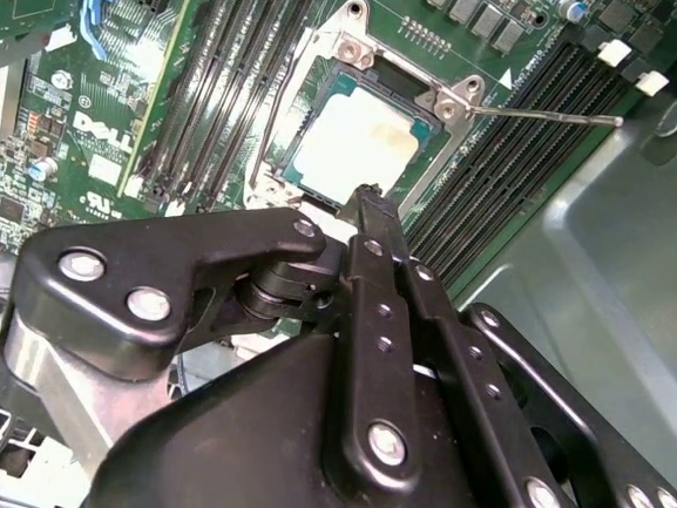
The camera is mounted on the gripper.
Between the surface at (x=114, y=302) and the surface at (x=234, y=359), what's closest to the camera? Tell me briefly.
=> The surface at (x=114, y=302), it seems.
Guess how far the surface at (x=293, y=75) is from the lens. Answer in cm. Tell me briefly.
=> That's 18.5 centimeters.
Determine whether the surface at (x=475, y=112) is located at a distance greater than 10 centimeters from the camera.
=> Yes
Camera-wise, the surface at (x=651, y=108) or the surface at (x=17, y=440), which is closer? Tell me briefly.
=> Should be the surface at (x=651, y=108).
How far away from the viewer does the surface at (x=634, y=8) sit (cm)? Tell me briefly.
=> Looks like 17.0 centimeters.
In the actual world, the surface at (x=475, y=112) is how far from the surface at (x=293, y=75) (cm)? Tell me briefly.
=> ~7.4 centimeters
